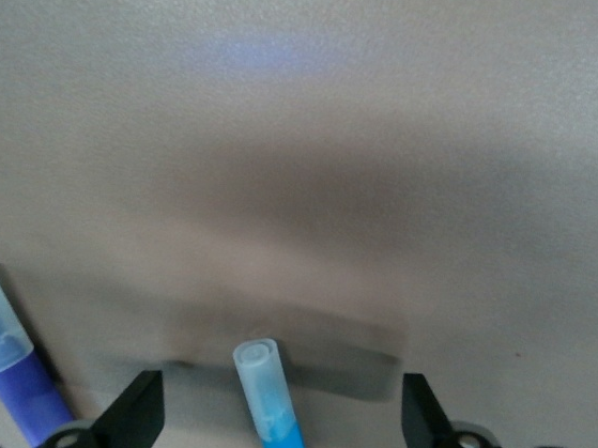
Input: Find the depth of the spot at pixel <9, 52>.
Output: 11.7 centimeters
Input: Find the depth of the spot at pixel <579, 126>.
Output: 11.7 centimeters
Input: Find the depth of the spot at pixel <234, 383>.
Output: 15.3 centimeters
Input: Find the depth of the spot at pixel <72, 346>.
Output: 15.0 centimeters
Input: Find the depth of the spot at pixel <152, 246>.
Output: 13.5 centimeters
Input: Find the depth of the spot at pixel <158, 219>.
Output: 13.2 centimeters
